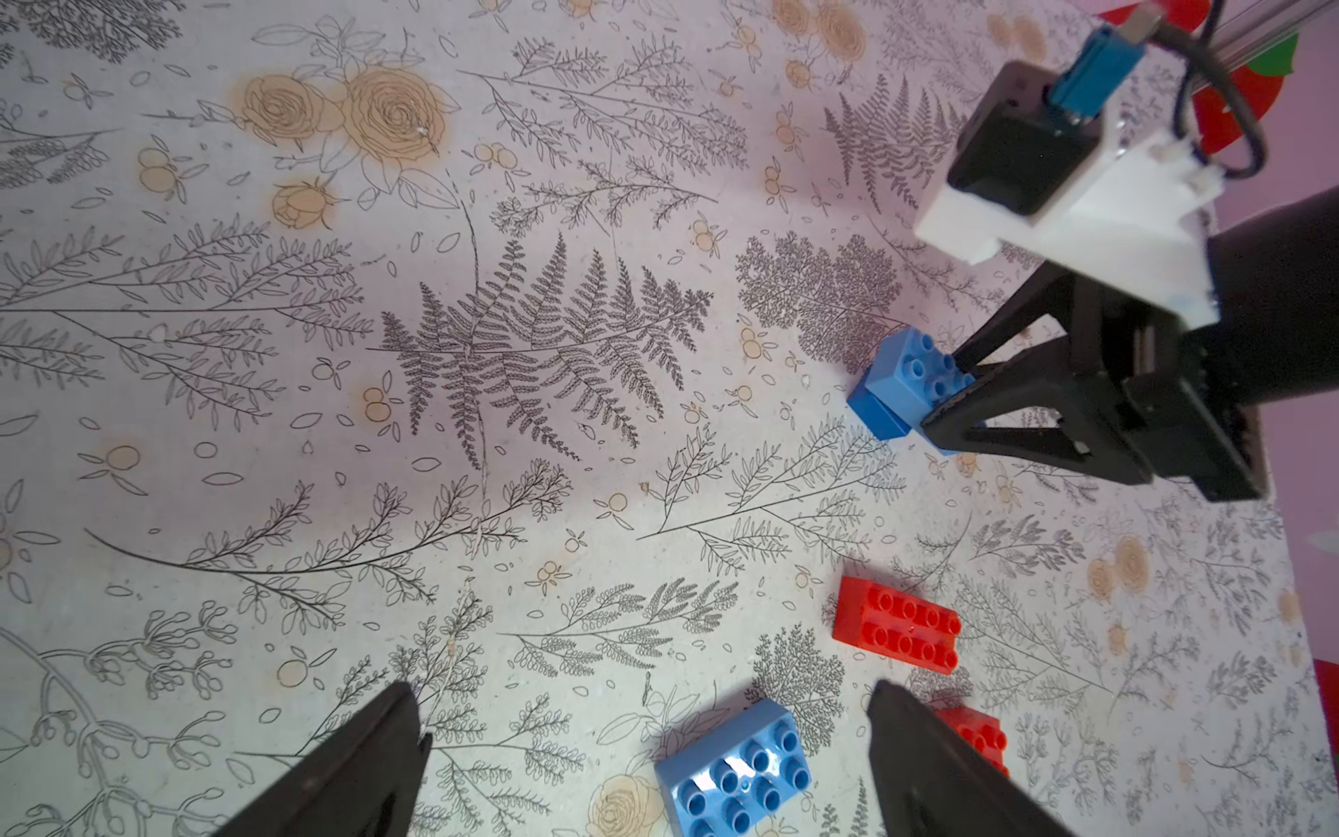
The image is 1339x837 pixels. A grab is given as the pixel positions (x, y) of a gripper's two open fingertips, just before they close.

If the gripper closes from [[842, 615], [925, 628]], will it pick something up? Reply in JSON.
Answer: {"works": false, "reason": "too_narrow"}

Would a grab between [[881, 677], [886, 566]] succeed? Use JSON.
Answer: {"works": true}

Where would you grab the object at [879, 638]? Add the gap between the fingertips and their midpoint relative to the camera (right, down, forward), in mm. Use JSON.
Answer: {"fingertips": [[881, 678], [896, 571]], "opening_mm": 53, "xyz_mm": [129, 96, 253]}

